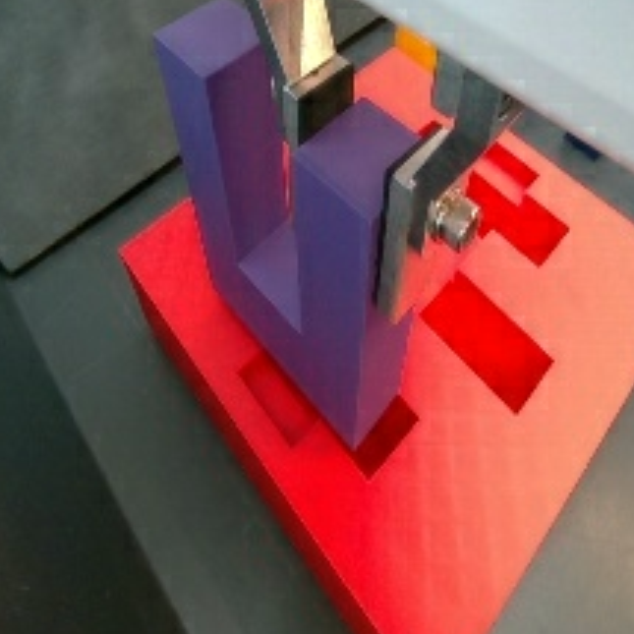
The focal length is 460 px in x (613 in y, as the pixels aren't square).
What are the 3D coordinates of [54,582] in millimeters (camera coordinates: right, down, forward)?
(-97, 74, 168)

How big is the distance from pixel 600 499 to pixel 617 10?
0.246m

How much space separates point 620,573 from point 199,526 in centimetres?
21.9

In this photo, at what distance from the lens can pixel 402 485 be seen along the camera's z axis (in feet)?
0.645

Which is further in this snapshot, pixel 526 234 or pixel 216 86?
pixel 526 234

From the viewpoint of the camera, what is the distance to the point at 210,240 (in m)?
0.217

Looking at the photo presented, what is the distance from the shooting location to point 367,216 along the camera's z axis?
0.122 meters

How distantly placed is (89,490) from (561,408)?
0.234m

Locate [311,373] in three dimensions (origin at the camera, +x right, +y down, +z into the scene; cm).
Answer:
(-0.2, 1.8, 19.5)

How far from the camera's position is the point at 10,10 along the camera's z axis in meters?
0.314

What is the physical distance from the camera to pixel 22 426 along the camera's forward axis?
0.723 feet

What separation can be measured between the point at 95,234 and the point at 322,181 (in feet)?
0.879

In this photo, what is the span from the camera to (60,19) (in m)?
0.328

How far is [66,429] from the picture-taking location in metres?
0.256

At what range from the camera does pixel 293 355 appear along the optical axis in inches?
7.98

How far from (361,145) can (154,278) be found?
15.4 cm

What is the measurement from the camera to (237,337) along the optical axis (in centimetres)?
23.3

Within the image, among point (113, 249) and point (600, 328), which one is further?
point (113, 249)

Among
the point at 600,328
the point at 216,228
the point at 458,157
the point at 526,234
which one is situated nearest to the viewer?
the point at 458,157

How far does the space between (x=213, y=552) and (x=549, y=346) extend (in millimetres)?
188

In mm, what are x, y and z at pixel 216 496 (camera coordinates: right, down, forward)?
(-54, 73, 249)

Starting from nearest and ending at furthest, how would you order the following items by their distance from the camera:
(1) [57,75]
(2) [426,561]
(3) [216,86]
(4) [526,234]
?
(3) [216,86] < (2) [426,561] < (4) [526,234] < (1) [57,75]

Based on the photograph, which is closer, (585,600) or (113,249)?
(585,600)
